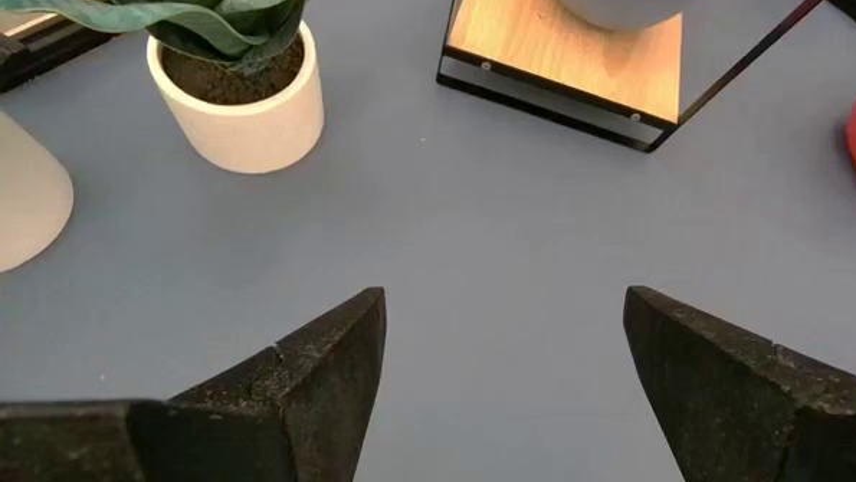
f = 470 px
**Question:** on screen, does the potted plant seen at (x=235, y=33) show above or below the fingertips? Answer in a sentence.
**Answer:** In the photo, the potted plant seen at (x=235, y=33) is above the fingertips.

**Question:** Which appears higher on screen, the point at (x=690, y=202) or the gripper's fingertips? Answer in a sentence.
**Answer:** In the image, the point at (x=690, y=202) appears higher than the gripper's fingertips.

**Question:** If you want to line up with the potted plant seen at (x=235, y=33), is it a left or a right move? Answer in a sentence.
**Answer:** Compared with the jaws, the potted plant seen at (x=235, y=33) is off to the left.

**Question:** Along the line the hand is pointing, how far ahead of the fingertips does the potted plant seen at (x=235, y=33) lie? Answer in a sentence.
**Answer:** Along the tool axis, the potted plant seen at (x=235, y=33) sits beyond the tool tip by 0.126 m.

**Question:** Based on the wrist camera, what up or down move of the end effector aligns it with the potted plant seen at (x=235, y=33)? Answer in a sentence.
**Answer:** Seen from the wrist camera, the potted plant seen at (x=235, y=33) sits off the gripper axis vertically, at 0.066 m up.

